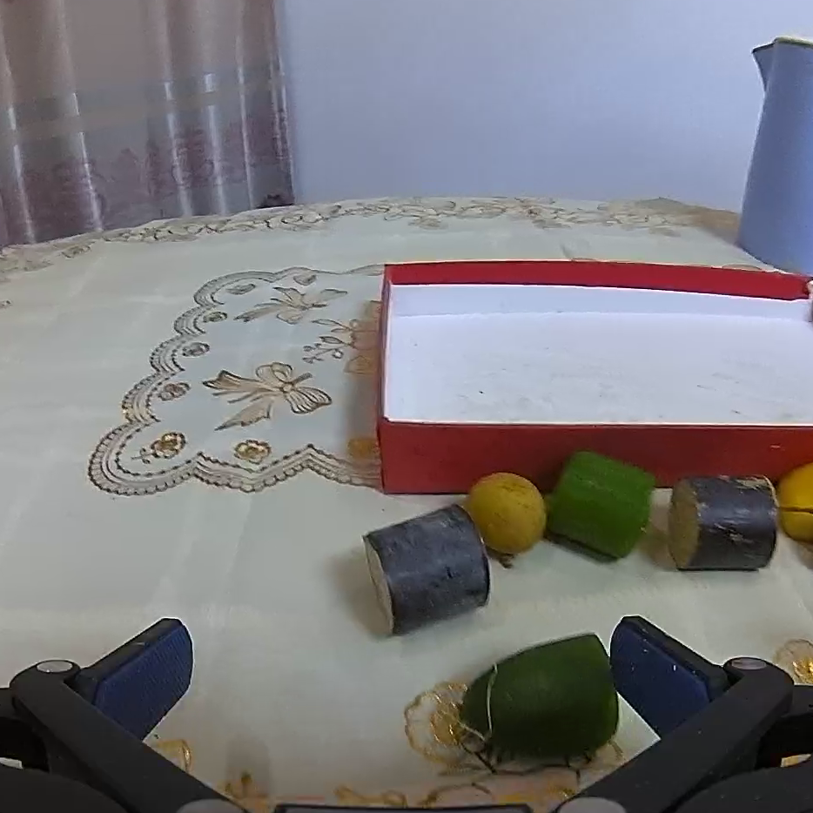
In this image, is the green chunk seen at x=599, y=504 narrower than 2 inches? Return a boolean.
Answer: True
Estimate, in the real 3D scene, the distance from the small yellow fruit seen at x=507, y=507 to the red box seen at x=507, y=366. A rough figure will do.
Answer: 6 inches.
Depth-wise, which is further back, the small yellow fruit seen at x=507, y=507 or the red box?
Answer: The red box.
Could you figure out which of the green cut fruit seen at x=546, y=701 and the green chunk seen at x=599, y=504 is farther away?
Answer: The green chunk.
